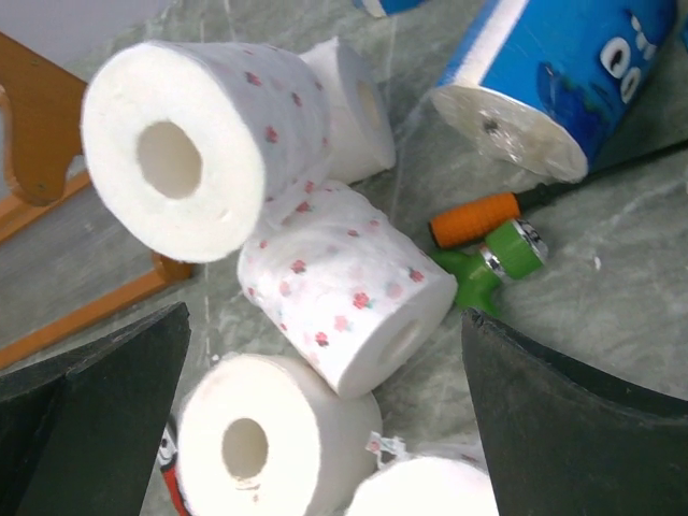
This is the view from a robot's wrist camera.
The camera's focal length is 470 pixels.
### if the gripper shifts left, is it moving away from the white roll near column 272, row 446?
No

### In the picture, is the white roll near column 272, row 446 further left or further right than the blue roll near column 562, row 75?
Left

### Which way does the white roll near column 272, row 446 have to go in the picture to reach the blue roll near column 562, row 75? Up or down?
Up

